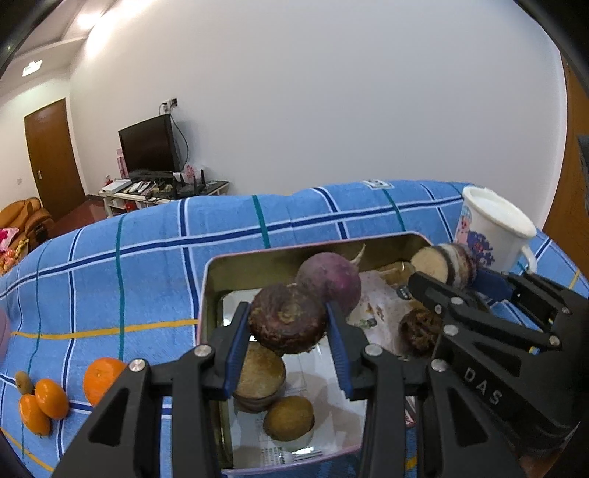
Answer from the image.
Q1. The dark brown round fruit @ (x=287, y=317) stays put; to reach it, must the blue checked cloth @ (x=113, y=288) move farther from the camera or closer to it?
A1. Closer

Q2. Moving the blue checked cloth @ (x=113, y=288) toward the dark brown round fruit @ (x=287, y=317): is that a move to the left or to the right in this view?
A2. Right

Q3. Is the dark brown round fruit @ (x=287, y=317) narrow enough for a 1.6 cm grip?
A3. No

